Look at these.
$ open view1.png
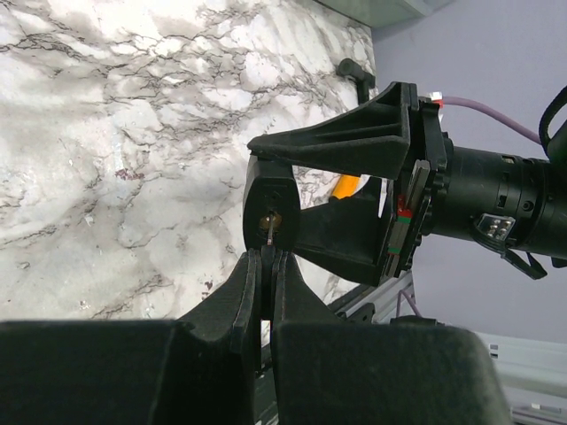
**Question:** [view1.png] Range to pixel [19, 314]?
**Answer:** About 22.7 cm.

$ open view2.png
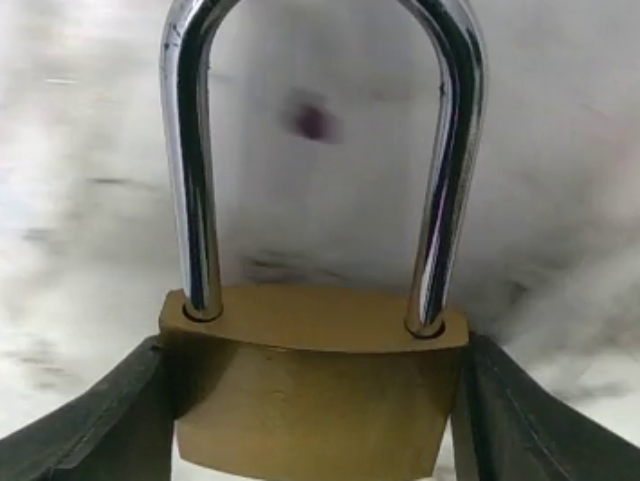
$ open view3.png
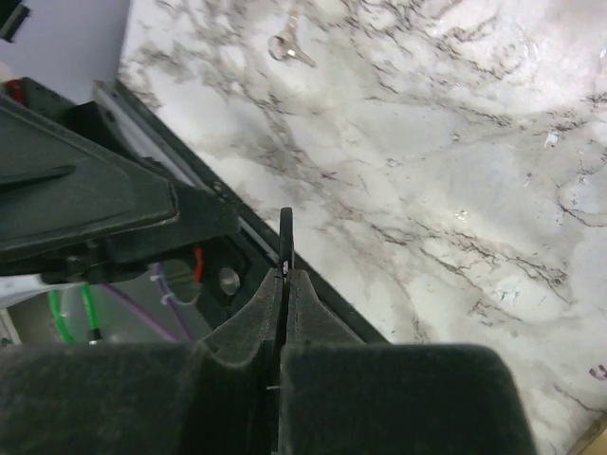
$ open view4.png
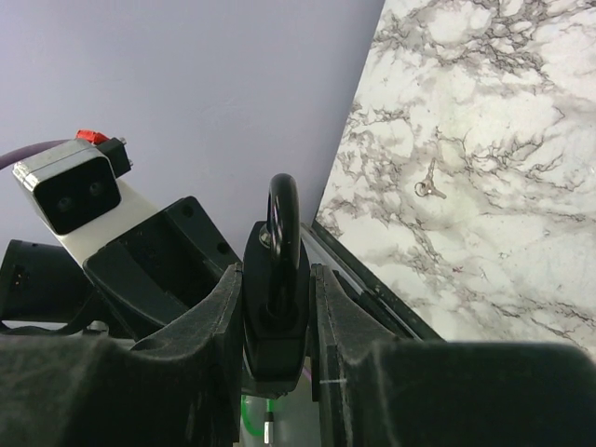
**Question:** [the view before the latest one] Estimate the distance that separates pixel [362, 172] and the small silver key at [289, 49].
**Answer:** About 12.4 cm.

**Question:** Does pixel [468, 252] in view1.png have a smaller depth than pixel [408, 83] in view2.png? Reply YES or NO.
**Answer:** NO.

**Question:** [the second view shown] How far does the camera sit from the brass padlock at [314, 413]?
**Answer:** About 13.3 cm.

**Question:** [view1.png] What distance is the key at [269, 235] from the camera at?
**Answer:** About 17.7 cm.

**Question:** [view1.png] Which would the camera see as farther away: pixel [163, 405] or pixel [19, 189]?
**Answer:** Pixel [19, 189].

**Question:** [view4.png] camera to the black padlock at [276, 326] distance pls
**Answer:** About 12.5 cm.

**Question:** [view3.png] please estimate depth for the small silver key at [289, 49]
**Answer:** About 30.9 cm.

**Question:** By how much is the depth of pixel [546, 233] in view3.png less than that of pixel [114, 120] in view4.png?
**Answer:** 39.3 cm.

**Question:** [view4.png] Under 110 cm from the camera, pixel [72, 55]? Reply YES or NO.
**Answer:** YES.

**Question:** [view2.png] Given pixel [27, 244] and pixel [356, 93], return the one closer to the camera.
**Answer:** Pixel [356, 93].

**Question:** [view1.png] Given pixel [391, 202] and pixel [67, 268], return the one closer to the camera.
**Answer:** Pixel [391, 202].

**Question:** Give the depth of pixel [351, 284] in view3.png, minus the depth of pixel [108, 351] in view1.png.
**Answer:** 26.9 cm.

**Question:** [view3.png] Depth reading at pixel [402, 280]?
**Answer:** About 27.1 cm.

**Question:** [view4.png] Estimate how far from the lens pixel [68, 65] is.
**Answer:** About 55.4 cm.

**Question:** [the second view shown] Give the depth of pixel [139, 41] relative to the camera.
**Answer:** About 12.0 cm.

